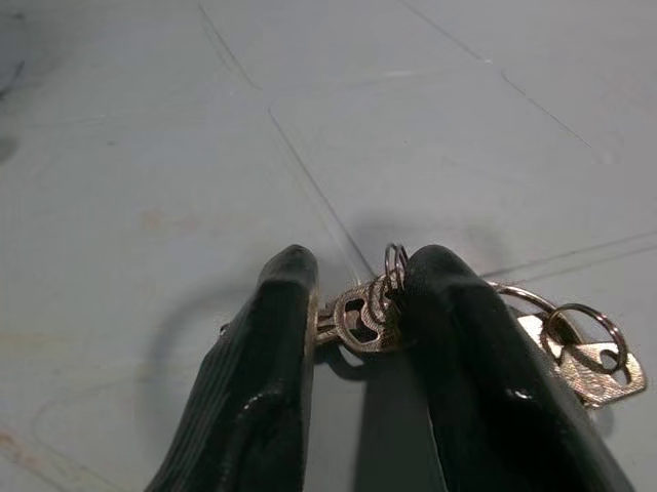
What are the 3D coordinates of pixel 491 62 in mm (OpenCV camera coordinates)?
(74, -82, 189)

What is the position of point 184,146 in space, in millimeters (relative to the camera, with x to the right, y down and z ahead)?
(-49, -32, 140)

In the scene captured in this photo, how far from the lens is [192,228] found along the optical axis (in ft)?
0.374

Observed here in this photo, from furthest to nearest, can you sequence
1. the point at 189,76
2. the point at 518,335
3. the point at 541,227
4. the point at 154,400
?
the point at 189,76 → the point at 541,227 → the point at 154,400 → the point at 518,335

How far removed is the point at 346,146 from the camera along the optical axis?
146mm

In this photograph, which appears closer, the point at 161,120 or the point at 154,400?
the point at 154,400

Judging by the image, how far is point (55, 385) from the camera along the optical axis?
87 mm

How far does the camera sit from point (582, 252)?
11.6cm

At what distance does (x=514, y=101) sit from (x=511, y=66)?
3.0 centimetres

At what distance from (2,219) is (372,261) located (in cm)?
10.5

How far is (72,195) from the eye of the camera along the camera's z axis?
0.402ft

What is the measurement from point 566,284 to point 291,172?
0.086 meters

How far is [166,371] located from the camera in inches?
3.87

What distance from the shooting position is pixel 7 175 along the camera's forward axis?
12.8 cm

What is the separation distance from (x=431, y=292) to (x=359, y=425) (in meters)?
0.034

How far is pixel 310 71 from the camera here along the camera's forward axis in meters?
0.177
